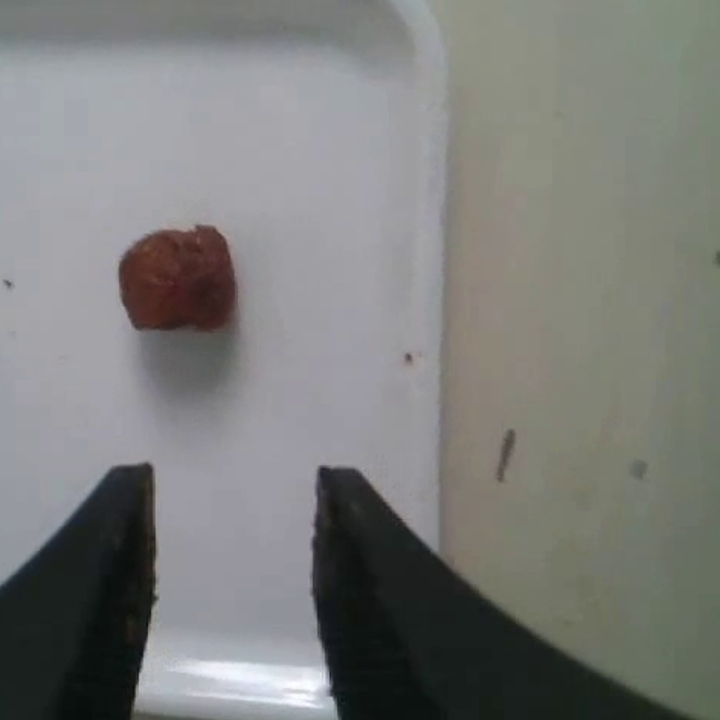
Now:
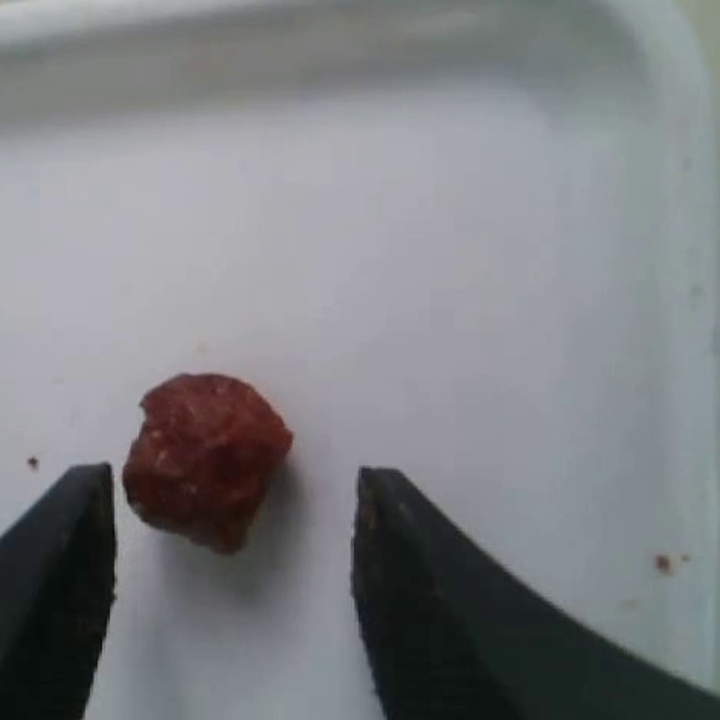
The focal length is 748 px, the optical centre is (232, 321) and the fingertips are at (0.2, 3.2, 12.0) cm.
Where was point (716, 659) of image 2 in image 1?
[438, 450]
